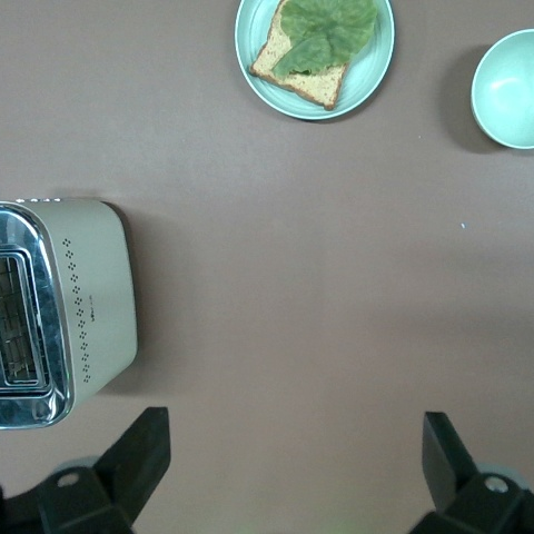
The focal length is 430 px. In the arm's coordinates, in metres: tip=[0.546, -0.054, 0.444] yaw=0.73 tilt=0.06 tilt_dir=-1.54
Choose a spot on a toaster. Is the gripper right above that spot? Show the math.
Toaster: pixel (47, 261)
Where the gripper would land: (329, 272)
Offset right in the picture ≈ -0.288 m
Offset up in the picture ≈ 0.039 m
Picture right, in the arm's axes = (cos(yaw), sin(yaw)) = (cos(0.73), sin(0.73)) = (0.745, 0.667)
Picture up, in the arm's axes = (-sin(yaw), cos(yaw)) = (-0.667, 0.745)
Move = offset right · picture right + offset up · picture up = -0.288 · (0.745, 0.667) + 0.039 · (-0.667, 0.745) = (-0.241, -0.163) m
Target = tip + move = (0.546, -0.054) + (-0.241, -0.163) = (0.305, -0.217) m
Distance to move = √((-0.241)² + (-0.163)²) = 0.291 m
Lined up (within 0.02 m)? 0.291 ≥ 0.02, so no
